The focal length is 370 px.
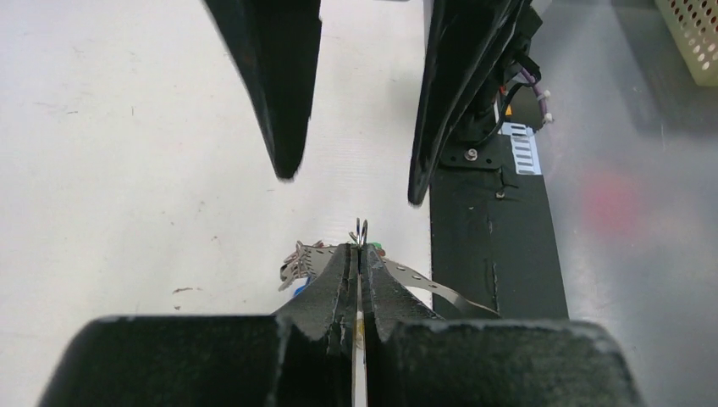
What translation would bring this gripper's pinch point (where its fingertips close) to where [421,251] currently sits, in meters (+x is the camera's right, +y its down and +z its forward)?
(0.058, 0.026, 0.218)

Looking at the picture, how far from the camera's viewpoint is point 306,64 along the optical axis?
5.73 inches

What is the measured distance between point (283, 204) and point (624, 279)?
0.35 metres

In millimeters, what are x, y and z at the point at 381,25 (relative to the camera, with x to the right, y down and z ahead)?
(23, -247, 500)

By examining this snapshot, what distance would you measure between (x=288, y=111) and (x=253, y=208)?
10.06 inches

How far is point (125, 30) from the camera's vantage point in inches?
18.53

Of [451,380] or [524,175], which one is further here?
[524,175]

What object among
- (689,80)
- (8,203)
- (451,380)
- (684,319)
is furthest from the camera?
(689,80)

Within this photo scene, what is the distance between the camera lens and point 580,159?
422mm

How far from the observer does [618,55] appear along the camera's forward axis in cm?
49.6

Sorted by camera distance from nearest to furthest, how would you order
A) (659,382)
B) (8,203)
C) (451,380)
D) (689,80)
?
(451,380) → (659,382) → (8,203) → (689,80)

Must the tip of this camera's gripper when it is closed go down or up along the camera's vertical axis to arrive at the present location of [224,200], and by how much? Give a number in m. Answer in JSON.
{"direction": "up", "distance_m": 0.024}

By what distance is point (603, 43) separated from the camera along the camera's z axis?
505mm

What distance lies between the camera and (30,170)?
1.262 feet

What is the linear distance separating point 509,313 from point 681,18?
48.5cm

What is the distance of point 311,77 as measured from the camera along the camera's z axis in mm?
151

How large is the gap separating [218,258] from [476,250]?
254mm

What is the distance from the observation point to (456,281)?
0.36m

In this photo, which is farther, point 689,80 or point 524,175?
point 689,80

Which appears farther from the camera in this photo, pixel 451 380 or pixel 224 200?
pixel 224 200

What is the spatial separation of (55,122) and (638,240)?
64.9cm

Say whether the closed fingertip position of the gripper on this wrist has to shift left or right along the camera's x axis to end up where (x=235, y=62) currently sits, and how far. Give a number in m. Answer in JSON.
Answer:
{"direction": "left", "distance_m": 0.041}

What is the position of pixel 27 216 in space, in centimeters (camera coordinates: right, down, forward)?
(-33.9, 1.0, 36.6)

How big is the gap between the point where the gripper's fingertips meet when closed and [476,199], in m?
0.27

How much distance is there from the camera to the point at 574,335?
0.03 metres

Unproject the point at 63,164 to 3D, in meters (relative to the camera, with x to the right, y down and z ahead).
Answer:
(-0.322, -0.044, 0.388)

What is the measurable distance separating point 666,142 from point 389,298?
509mm
